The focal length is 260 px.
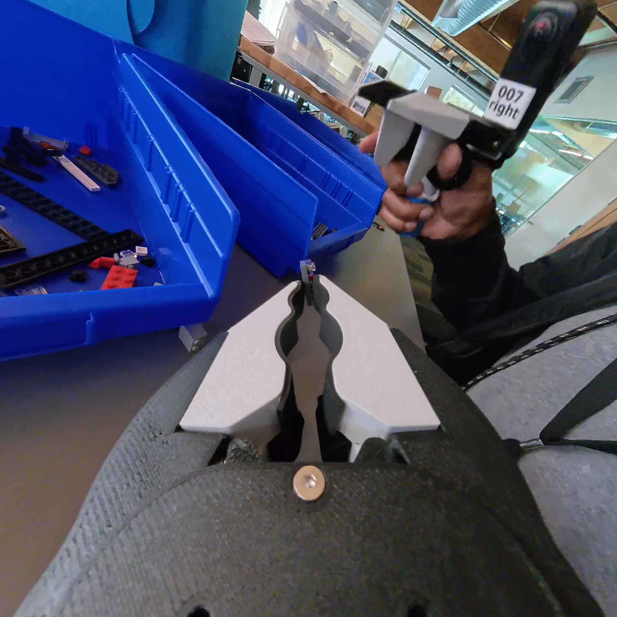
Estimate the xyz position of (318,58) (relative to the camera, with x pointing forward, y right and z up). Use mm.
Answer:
(1179, 45, 1137)

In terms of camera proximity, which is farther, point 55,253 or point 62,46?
point 62,46

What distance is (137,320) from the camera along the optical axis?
14.3cm

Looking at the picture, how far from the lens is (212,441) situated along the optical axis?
2.41 inches

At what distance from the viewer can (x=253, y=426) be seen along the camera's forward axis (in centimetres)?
6.6

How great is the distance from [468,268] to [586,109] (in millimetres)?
5888

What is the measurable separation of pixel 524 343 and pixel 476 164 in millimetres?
198

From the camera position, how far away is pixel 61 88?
0.820 ft

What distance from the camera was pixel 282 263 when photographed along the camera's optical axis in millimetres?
276

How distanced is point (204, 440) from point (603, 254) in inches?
17.11

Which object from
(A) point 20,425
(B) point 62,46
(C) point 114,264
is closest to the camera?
(A) point 20,425

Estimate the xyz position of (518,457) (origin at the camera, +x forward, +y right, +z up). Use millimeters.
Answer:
(203, 165, -117)

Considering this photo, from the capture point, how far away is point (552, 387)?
0.21 metres

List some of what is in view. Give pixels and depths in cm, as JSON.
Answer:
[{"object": "red brick", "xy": [119, 277], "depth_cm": 18.7}]

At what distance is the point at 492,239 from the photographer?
0.30 m

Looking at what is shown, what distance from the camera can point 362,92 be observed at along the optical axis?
19.7cm

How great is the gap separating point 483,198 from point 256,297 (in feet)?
0.81

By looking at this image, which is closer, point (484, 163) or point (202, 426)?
point (202, 426)
